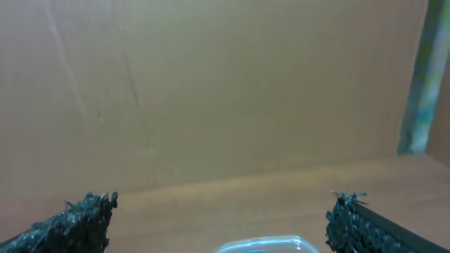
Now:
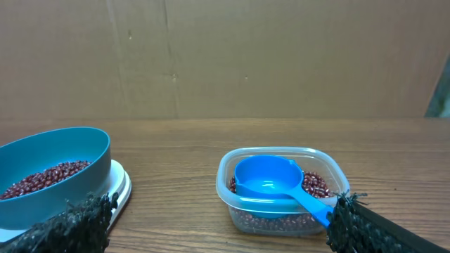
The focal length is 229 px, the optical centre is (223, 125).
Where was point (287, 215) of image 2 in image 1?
out of view
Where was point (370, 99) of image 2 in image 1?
[346, 144]
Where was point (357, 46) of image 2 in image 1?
[325, 100]
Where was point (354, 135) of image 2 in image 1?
[336, 187]
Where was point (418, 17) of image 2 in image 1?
[373, 69]
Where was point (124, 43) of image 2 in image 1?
[94, 124]
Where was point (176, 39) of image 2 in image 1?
[147, 115]
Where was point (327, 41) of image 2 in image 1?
[296, 99]
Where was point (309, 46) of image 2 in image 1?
[280, 105]
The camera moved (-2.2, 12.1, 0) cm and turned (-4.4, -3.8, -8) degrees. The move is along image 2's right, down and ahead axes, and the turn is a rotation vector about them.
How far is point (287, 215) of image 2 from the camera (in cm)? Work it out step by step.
In image 1: out of view, so can't triangulate
Depth by eye ≈ 27.0 cm
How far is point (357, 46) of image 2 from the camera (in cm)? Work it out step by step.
In image 1: (325, 100)
Lens distortion: small
With the camera's turn undone = (325, 100) rotated by (4.4, 3.8, 8) degrees = (349, 97)
Shift in y = 97 - 46 = 51 px
Pixels from centre = 97 - 125 = -28 px
Depth = (focal length · move down - pixels from centre · move ahead) / shift = (229 · 12.1 - (-28) · 0) / 51 = (2770.9 - 0) / 51 = 2770.9 / 51 = 54.3 cm
